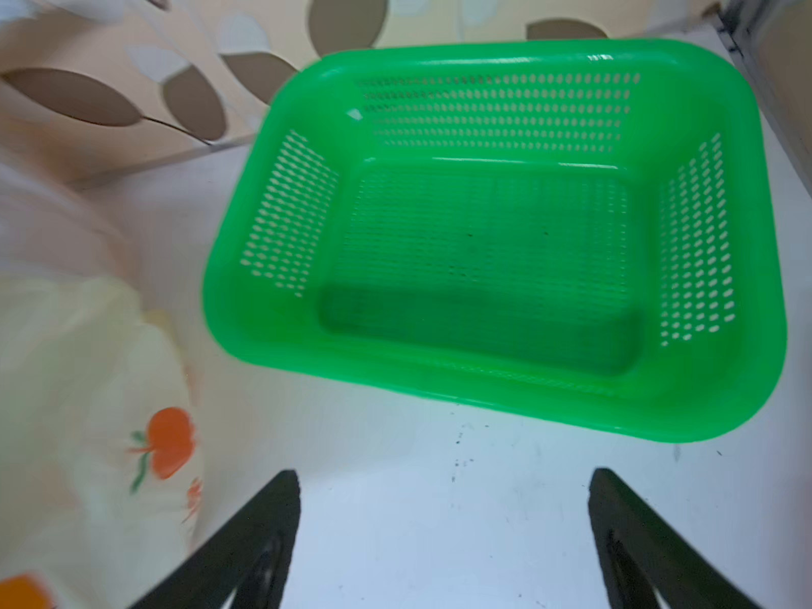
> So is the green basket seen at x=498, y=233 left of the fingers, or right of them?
right
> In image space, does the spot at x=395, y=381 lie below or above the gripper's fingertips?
above
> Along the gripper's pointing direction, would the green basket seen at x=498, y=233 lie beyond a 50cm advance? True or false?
false
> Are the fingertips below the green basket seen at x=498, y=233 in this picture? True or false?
true
